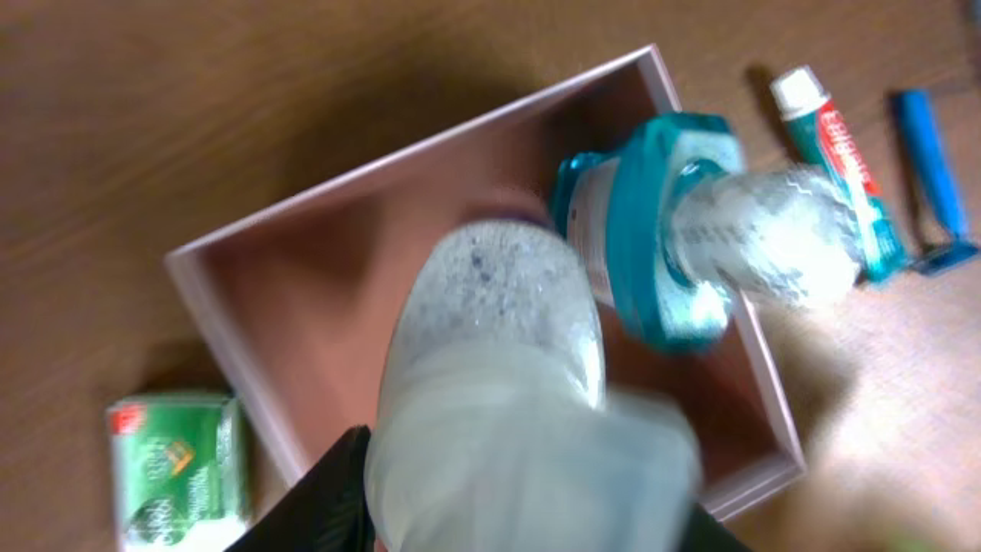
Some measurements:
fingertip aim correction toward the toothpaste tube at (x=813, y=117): right: 18.1 cm, then up: 3.1 cm
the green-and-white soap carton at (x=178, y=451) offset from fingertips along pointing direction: 10.9 cm
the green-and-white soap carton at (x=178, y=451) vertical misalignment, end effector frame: down: 11.2 cm
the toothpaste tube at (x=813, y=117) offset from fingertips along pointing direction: 22.0 cm
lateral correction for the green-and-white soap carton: left: 15.5 cm
